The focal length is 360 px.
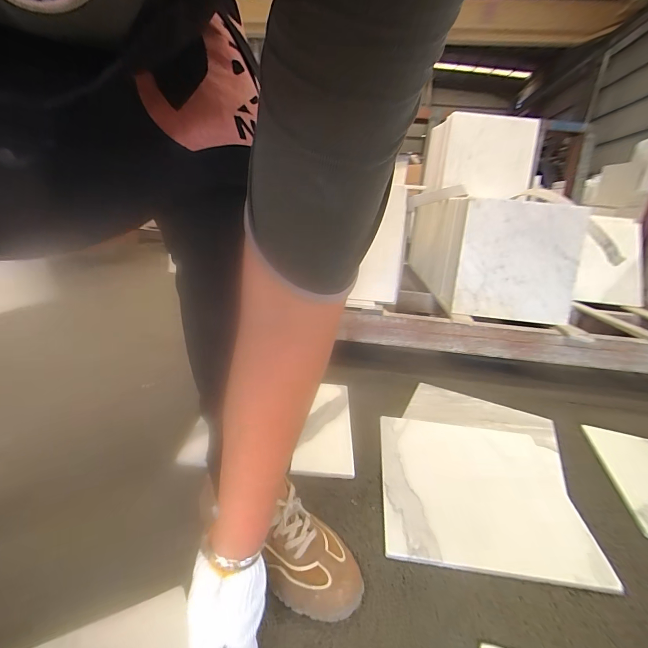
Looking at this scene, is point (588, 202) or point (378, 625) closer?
point (378, 625)

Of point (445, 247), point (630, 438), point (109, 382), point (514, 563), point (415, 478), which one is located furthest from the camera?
point (445, 247)

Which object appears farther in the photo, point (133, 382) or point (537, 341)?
point (537, 341)

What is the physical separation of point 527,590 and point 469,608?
0.293 ft

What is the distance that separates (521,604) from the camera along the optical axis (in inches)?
17.38

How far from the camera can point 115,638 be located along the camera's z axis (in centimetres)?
35.2

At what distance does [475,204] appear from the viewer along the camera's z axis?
86.5 cm

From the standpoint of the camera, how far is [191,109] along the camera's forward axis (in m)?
0.286

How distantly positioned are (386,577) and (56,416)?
1.915ft

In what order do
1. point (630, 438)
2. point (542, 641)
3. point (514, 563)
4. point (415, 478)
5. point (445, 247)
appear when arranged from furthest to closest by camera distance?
1. point (445, 247)
2. point (630, 438)
3. point (415, 478)
4. point (514, 563)
5. point (542, 641)

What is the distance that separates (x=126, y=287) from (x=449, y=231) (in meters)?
0.880

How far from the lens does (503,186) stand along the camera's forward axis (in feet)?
3.764

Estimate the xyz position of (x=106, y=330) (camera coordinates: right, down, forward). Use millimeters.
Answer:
(-426, 13, 706)

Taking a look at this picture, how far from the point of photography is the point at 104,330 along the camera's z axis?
70.4 centimetres

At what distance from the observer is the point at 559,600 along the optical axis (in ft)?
1.464

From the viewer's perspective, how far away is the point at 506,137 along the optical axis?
117.2 cm

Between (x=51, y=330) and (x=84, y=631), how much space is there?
0.501m

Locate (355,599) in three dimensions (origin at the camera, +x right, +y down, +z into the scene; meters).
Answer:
(0.036, 0.313, 0.410)

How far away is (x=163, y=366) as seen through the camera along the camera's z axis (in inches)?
28.02

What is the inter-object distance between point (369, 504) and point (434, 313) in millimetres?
757

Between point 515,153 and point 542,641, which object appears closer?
point 542,641

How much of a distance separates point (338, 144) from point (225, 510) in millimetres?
285

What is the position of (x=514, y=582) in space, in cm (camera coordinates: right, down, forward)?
(24.5, 33.2, 46.2)
